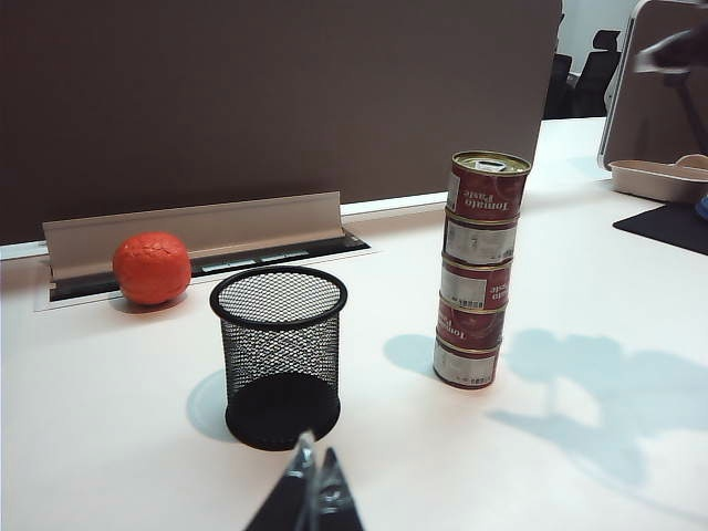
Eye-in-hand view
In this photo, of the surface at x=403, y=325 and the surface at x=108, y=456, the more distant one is the surface at x=403, y=325.
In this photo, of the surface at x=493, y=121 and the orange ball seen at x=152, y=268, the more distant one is the surface at x=493, y=121.
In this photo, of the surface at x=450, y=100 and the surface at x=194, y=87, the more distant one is the surface at x=450, y=100.
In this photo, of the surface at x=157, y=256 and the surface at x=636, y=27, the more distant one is the surface at x=636, y=27.
